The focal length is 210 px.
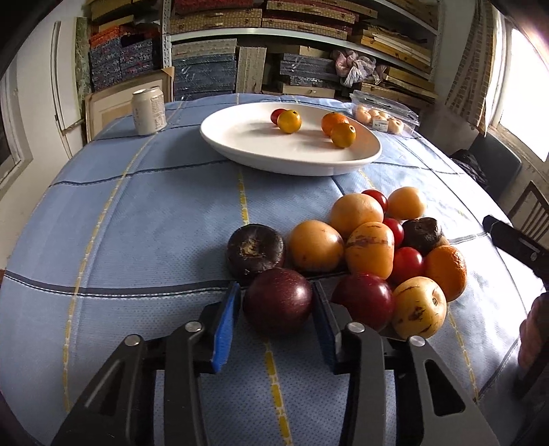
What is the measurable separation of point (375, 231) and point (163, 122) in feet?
1.313

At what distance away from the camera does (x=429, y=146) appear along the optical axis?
0.419 meters

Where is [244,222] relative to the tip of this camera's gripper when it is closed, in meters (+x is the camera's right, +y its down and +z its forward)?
(-0.027, -0.044, 0.051)

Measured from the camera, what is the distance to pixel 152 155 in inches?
10.11

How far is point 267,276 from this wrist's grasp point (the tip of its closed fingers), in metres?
0.026

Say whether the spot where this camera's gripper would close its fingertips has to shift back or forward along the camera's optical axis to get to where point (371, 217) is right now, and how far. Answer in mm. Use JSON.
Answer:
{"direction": "forward", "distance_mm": 19}

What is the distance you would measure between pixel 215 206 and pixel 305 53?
1370 mm

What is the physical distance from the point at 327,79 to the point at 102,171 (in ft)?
4.519

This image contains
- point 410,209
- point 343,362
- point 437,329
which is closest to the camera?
point 343,362

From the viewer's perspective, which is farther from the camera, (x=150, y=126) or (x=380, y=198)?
(x=150, y=126)

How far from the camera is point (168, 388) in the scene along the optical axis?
44mm

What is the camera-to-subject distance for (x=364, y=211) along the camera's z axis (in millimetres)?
149

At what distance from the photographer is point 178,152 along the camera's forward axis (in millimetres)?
262

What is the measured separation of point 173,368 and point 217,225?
13.5cm

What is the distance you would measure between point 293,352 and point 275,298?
0.146 feet

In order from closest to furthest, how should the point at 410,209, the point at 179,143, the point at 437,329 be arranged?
the point at 437,329
the point at 410,209
the point at 179,143

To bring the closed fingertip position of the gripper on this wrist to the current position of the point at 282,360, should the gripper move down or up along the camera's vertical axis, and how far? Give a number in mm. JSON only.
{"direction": "down", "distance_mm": 41}

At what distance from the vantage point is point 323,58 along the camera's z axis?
1.031 metres

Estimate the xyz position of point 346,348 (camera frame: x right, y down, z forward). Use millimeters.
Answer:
(27, 44, 69)

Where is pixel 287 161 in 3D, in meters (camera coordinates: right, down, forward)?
(0.010, -0.067, 0.188)

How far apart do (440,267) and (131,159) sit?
1.279ft

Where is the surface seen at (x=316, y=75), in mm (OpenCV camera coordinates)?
(263, -1008, 1056)

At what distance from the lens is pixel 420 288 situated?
10.6 centimetres

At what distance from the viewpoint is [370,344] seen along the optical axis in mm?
65

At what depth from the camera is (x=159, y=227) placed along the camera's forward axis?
16.9 cm

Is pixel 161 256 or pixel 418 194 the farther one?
pixel 418 194

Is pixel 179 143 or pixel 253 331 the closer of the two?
pixel 253 331
